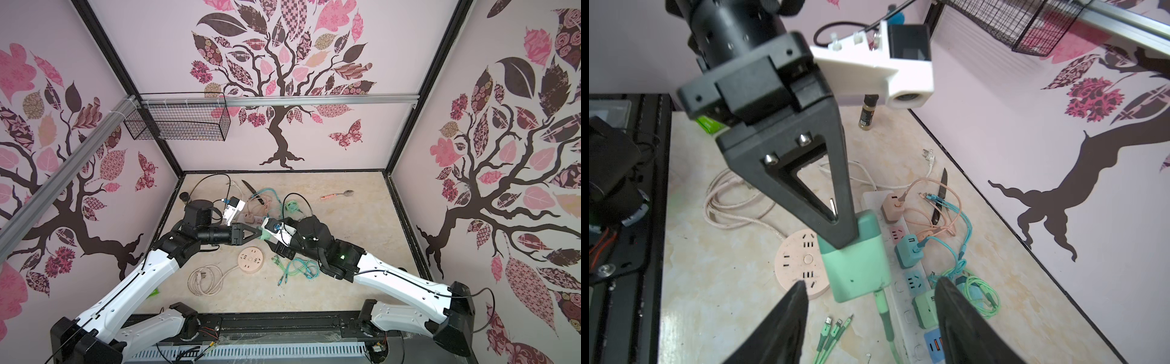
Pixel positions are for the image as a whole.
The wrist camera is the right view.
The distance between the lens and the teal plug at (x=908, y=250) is 34.5 cm.
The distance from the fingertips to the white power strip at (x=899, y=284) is 28.6 cm.
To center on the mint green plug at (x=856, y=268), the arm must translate left.
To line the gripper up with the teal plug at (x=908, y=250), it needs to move 6.0 cm right.
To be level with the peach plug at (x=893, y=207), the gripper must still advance 26.4 cm.
